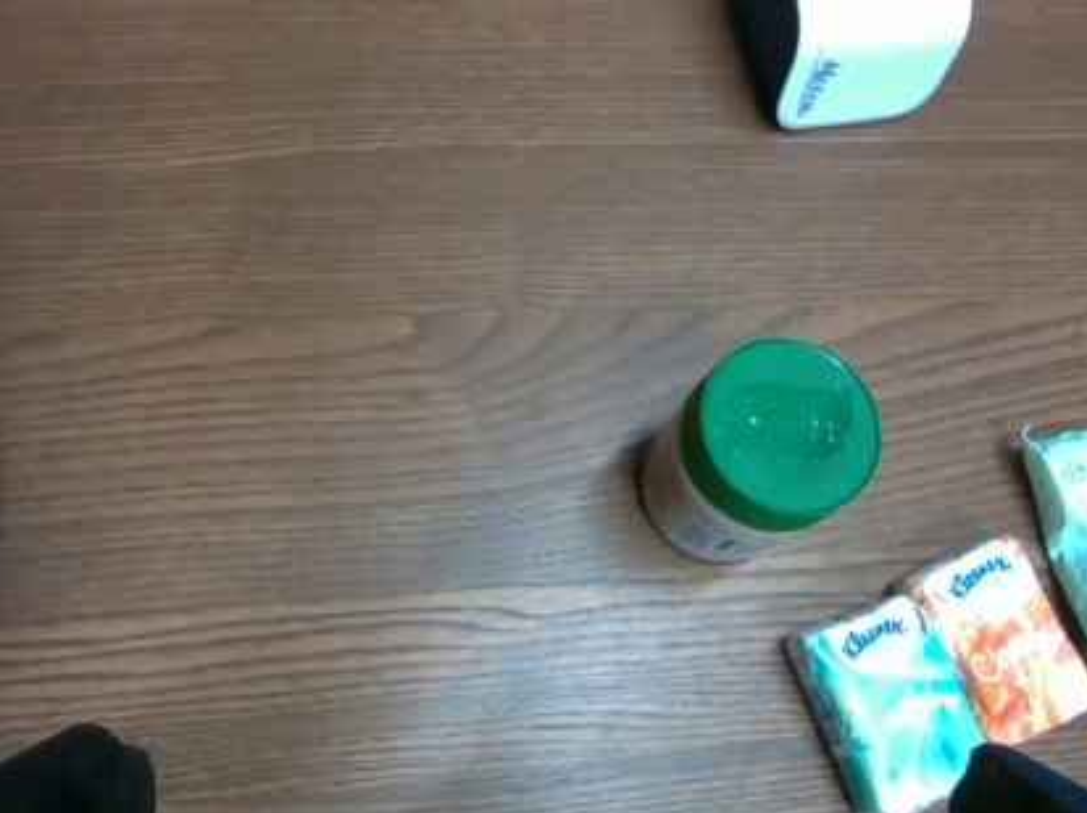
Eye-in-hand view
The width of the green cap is 69 mm.
